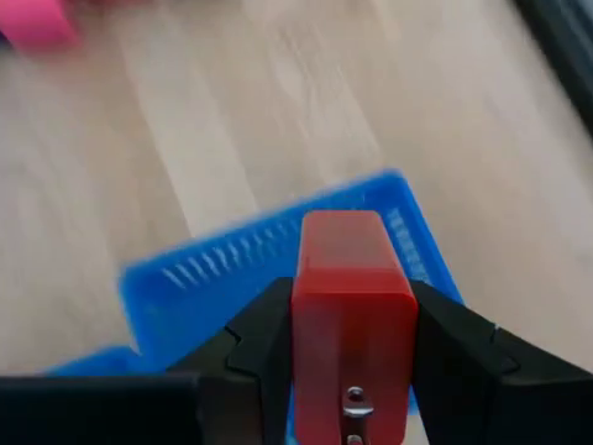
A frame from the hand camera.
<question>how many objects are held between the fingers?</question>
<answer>Just one</answer>
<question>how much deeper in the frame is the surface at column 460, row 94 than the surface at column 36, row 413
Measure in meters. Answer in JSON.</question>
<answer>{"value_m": 0.253}</answer>
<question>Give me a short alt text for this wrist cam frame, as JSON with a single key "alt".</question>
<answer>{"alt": "Black gripper holding a red block-shaped object above a blue plastic basket on a light wood surface"}</answer>
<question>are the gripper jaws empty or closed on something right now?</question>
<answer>The jaws are closed on a red object.</answer>
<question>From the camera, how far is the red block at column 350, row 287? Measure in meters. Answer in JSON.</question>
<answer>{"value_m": 0.083}</answer>
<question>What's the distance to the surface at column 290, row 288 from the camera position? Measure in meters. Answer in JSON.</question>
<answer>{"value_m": 0.096}</answer>
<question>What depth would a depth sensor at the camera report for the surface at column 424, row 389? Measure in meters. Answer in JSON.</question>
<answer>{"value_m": 0.084}</answer>
